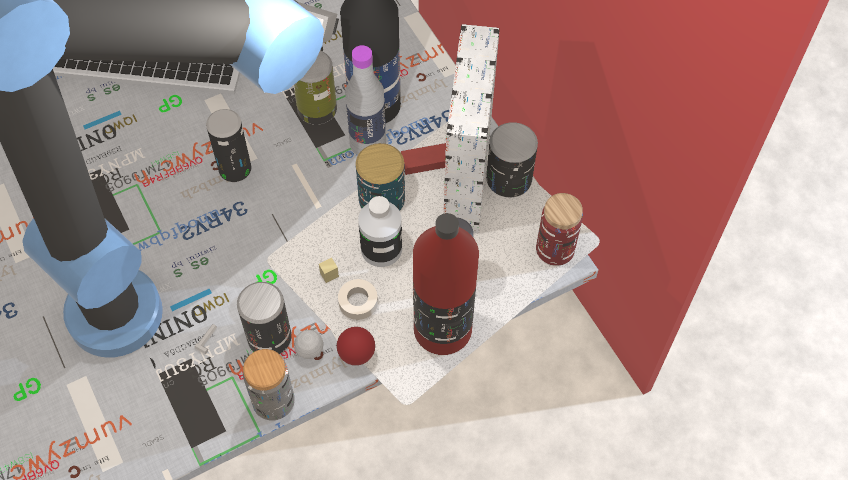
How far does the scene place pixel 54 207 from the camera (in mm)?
1410

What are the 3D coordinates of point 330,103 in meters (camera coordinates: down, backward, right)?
(-0.222, -1.887, -0.152)

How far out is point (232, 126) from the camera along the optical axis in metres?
1.757

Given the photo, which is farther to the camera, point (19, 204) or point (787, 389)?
point (787, 389)

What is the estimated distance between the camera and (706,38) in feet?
5.469

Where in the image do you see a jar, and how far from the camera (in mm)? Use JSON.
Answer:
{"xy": [559, 229], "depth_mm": 1697}

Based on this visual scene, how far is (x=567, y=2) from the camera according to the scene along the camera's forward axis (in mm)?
2026

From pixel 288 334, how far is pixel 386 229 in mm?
211

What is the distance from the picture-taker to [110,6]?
1.229 metres

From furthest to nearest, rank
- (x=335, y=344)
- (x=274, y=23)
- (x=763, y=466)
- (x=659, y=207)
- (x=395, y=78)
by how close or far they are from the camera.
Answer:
1. (x=763, y=466)
2. (x=659, y=207)
3. (x=395, y=78)
4. (x=335, y=344)
5. (x=274, y=23)

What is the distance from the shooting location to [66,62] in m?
1.967

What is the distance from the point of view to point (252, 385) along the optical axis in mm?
1563

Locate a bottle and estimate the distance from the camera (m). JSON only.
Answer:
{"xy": [364, 103], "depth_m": 1.765}

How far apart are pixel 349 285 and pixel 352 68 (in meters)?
0.340

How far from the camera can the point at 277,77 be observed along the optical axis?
1.381 m

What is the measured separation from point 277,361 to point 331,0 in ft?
2.497

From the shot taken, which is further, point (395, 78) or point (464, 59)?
point (395, 78)

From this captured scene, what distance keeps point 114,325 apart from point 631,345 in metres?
1.168

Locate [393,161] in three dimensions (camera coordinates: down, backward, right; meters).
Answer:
(-0.119, -1.755, -0.046)
